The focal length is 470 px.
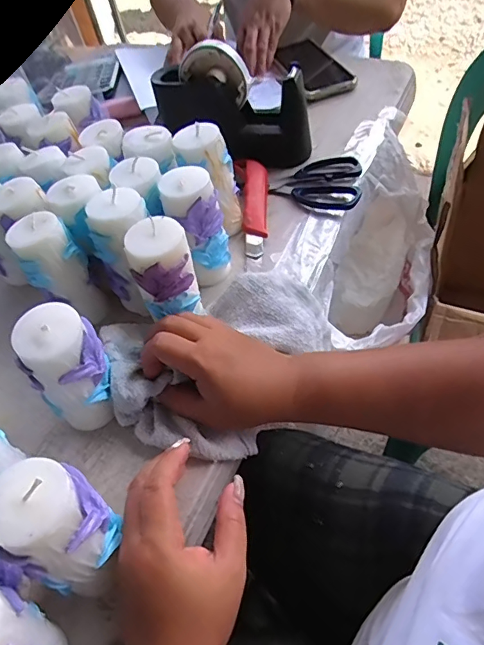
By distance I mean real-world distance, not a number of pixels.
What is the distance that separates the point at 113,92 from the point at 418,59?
1.974 m

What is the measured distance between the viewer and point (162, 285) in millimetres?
371

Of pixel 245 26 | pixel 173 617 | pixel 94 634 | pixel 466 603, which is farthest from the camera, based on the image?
pixel 245 26

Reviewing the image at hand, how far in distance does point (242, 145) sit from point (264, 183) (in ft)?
0.259

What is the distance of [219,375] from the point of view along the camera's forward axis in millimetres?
336

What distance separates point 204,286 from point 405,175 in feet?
1.121

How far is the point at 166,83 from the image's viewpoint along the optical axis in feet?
1.799

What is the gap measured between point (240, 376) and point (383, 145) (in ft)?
1.307

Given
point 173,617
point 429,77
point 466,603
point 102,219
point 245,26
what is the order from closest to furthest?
point 466,603 < point 173,617 < point 102,219 < point 245,26 < point 429,77

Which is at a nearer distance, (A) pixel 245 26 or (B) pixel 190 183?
(B) pixel 190 183

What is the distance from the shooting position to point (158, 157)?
45.0 centimetres

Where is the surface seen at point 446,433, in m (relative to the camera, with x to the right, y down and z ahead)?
(0.145, 0.079, 0.332)

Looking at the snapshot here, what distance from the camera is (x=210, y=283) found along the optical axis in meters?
0.469

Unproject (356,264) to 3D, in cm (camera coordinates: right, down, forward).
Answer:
(17.0, -8.6, 69.1)

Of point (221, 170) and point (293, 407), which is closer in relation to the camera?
point (293, 407)

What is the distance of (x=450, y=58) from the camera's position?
2145 mm

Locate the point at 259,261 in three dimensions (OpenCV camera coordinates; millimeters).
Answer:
(17, -62, 481)

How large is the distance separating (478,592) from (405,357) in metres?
0.166

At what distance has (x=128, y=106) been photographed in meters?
0.656

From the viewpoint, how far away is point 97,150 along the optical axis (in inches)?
17.88

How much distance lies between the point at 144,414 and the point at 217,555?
127mm

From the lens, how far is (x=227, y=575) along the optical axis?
0.279 metres

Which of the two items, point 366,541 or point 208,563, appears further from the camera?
point 366,541
